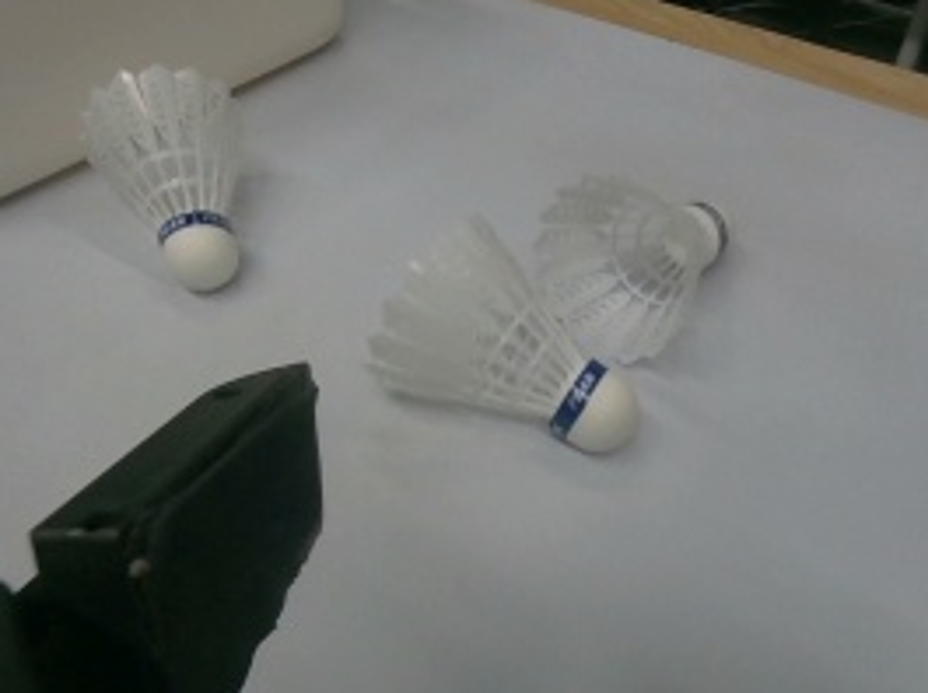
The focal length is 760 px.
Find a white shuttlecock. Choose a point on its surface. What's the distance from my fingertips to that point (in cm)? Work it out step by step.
Where the fingertips would meet: pixel (625, 406), depth ≈ 11.2 cm
White shuttlecock: pixel (162, 113), depth ≈ 28.0 cm
Forward = object depth − fingertip depth = 28.0 − 11.2 = 16.8 cm
Right of the fingertips ≈ -15.7 cm
Down from the fingertips ≈ -9.8 cm
Total distance = √(forward² + right² + down²) = √(16.8² + (-15.7)² + (-9.8)²) = 25.0 cm
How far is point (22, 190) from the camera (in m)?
0.325
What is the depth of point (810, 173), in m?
0.362
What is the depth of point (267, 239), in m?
0.311
